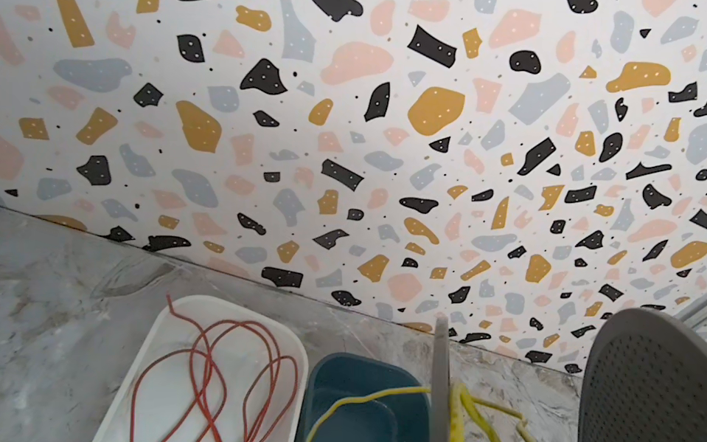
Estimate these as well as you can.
- How far does the camera sit from point (354,16)? (Unit: millimetres)
- 484 mm
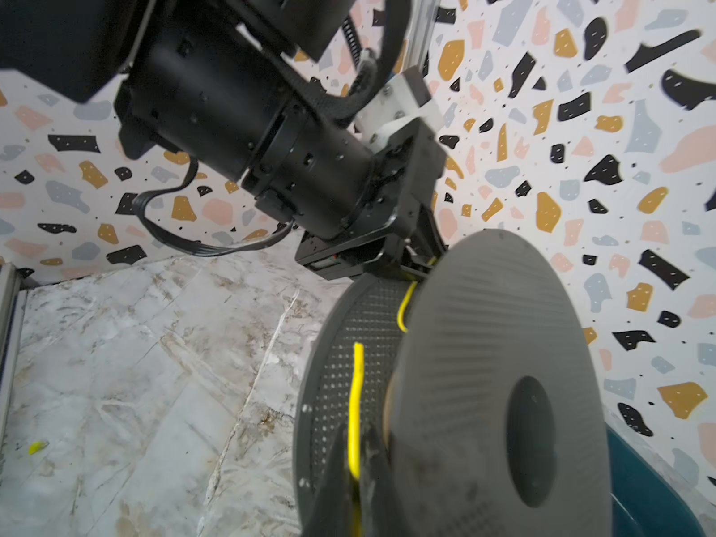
- How far does the camera sit from point (52,142)? (Unit: millimetres)
- 419 mm
